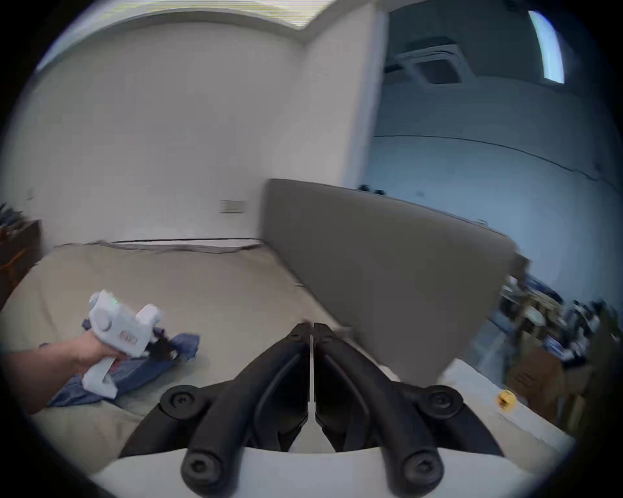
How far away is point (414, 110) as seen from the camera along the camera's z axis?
3.227 meters

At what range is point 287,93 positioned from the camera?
113.4 centimetres

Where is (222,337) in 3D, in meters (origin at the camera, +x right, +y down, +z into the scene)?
(-0.300, 0.297, 0.534)

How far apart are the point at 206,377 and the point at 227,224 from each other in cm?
120.9

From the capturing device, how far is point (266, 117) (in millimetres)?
1166

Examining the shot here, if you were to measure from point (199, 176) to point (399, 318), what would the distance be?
1449mm

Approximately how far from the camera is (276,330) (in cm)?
62.8

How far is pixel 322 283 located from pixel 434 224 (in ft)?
1.685

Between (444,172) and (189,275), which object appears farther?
(444,172)

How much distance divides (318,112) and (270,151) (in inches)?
20.54

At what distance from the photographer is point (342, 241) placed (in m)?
0.654

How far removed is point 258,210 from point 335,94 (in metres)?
1.040

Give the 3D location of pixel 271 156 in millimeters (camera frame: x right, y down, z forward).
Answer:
(-317, -736, 1327)

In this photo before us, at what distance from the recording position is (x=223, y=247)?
1.210m

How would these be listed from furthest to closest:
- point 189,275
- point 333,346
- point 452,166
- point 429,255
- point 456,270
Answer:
1. point 452,166
2. point 189,275
3. point 429,255
4. point 456,270
5. point 333,346

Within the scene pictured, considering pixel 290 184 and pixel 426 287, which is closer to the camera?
pixel 426 287

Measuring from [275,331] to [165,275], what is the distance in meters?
0.649

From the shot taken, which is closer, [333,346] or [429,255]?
[333,346]

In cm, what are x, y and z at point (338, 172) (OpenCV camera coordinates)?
(13.6, -39.1, 88.0)

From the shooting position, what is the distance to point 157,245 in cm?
101.6

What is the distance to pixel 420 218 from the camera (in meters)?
0.401

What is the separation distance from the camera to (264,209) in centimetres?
138.8

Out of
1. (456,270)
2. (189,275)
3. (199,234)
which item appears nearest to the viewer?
(456,270)
